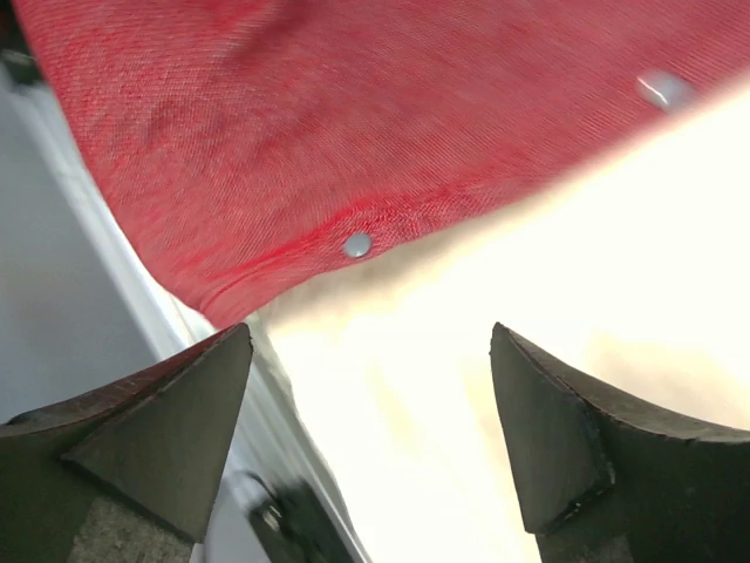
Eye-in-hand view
- What distance lies between the red cloth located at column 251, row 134 and the tips of the gripper?
- The gap is 5.0 inches.
- Would moving the gripper 4 inches in its pointing direction leave it still before the silver snap located at column 660, row 87? True or false?
- False.
- What's the horizontal offset of the silver snap located at column 660, row 87 from the tool tip in this view?
- Best guess: 4.0 inches right.
